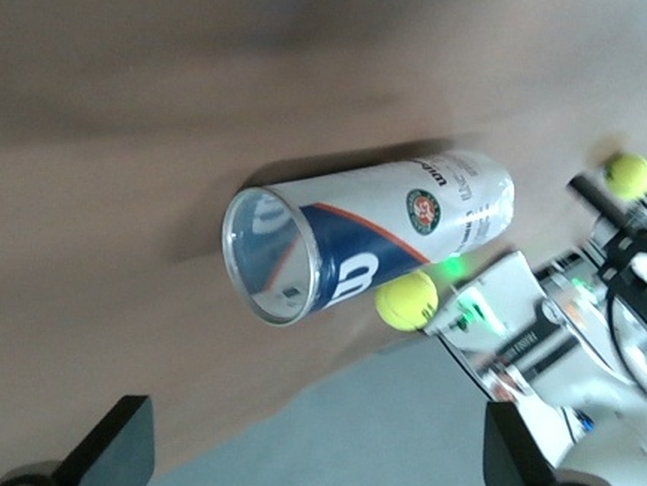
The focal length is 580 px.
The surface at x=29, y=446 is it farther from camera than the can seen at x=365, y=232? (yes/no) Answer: yes
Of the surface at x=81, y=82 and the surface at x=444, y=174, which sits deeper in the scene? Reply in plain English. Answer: Of the surface at x=81, y=82 and the surface at x=444, y=174, the one farther from the camera is the surface at x=444, y=174.
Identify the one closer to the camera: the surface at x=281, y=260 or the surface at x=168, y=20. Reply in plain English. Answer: Comparing the surface at x=281, y=260 and the surface at x=168, y=20, the smaller distance from the camera belongs to the surface at x=168, y=20.
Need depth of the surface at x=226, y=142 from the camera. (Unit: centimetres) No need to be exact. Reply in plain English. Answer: The surface at x=226, y=142 sits 27 cm from the camera.
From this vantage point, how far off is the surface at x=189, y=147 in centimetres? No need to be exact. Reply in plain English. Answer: Relative to the camera, the surface at x=189, y=147 sits at a depth of 26 cm.
